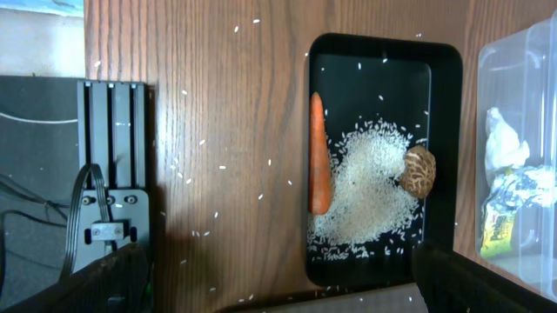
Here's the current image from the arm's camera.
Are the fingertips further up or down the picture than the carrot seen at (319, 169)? down
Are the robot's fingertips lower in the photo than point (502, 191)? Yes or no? yes
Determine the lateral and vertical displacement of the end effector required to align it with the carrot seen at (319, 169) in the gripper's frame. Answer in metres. right by 0.043 metres; down by 0.076 metres
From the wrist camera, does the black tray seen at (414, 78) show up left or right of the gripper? right
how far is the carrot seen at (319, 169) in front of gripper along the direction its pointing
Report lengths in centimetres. about 20.2 centimetres
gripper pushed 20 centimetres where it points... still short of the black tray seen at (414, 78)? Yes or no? yes
